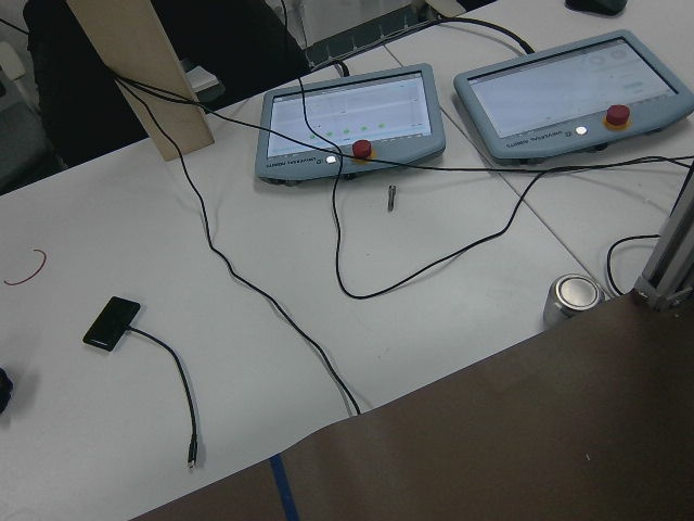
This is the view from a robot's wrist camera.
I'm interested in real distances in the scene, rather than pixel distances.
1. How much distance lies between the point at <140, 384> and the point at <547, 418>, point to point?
Around 48 centimetres.
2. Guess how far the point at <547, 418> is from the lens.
Around 43 centimetres.
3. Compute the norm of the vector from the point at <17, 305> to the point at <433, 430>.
Around 65 centimetres.
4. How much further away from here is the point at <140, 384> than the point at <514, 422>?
Around 21 centimetres.
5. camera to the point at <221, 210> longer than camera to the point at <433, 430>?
Yep.
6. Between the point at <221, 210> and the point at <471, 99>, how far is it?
Around 43 centimetres.
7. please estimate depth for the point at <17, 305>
Around 75 centimetres.
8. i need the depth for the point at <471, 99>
Around 79 centimetres.
